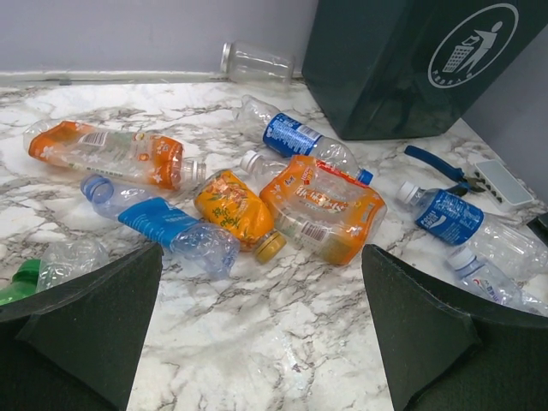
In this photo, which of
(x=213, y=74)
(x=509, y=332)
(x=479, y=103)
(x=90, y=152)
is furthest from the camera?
(x=479, y=103)

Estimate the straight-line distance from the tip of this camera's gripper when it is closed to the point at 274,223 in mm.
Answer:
266

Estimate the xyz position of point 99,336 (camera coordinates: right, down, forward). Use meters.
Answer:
(-0.052, 0.037, 0.097)

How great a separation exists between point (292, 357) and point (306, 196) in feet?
0.636

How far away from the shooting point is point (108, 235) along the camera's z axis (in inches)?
15.06

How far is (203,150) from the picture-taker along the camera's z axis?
50.1 centimetres

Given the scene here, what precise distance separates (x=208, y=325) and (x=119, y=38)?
47.3cm

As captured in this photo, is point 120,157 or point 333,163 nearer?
point 120,157

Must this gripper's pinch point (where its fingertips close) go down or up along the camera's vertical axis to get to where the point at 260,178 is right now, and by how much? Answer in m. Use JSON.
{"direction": "up", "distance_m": 0.059}

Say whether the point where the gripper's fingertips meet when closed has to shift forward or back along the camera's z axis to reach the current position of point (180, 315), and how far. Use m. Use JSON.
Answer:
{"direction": "forward", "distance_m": 0.200}

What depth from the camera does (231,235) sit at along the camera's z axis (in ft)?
1.157

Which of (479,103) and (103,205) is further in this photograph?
(479,103)

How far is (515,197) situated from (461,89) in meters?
0.212

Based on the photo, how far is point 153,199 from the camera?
0.369 meters

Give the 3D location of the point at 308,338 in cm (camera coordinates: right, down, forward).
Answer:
(3.5, 14.2, 36.7)

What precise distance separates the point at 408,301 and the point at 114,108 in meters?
0.535

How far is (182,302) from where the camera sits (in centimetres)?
35.8

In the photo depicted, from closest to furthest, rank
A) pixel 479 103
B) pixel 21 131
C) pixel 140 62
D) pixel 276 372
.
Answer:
pixel 276 372, pixel 21 131, pixel 140 62, pixel 479 103

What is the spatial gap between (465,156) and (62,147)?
0.685 metres

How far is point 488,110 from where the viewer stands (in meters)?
0.736

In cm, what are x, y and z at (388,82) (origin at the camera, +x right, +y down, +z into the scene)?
(16.5, -18.8, 49.4)

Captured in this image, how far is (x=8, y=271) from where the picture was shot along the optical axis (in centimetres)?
33.4

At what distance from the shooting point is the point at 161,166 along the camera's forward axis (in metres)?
0.399

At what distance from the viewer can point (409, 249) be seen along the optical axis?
1.574 feet

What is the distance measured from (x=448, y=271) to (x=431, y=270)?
0.088 feet

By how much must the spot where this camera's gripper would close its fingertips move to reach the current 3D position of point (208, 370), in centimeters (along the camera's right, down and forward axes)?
(-6.0, 13.8, 17.6)

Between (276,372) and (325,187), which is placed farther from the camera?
(325,187)
